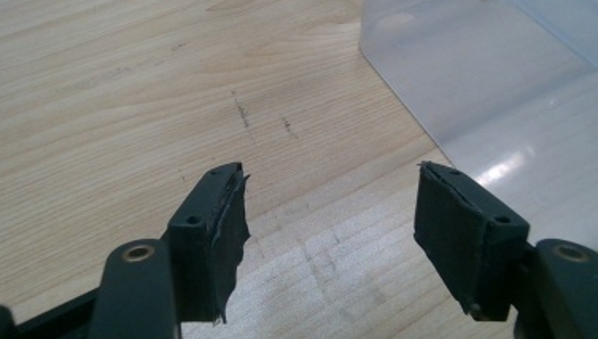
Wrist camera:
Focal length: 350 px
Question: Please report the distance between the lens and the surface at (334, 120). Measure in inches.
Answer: 8 inches

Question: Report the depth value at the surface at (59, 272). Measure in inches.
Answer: 6 inches

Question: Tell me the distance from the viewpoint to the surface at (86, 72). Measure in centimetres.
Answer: 22 centimetres

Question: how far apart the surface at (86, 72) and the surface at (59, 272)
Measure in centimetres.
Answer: 13 centimetres

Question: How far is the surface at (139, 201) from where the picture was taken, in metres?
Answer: 0.18 metres

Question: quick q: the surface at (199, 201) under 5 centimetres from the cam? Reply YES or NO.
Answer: NO

